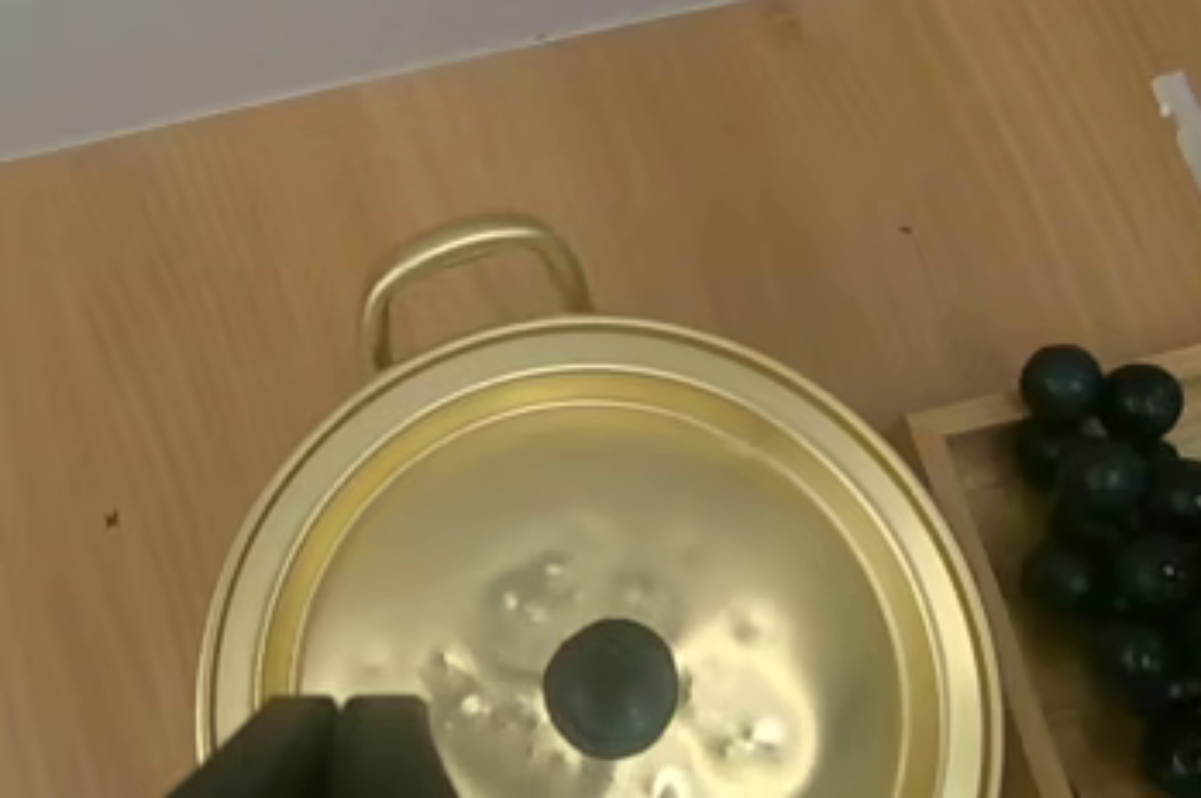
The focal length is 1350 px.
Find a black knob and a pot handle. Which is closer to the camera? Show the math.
Black knob: pixel (614, 675), depth ≈ 25.9 cm
Pot handle: pixel (476, 235), depth ≈ 29.5 cm
Compare the depths: 25.9 < 29.5
Closer to the camera: black knob
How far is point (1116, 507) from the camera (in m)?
0.33
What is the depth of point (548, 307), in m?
0.39
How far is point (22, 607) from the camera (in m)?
0.36
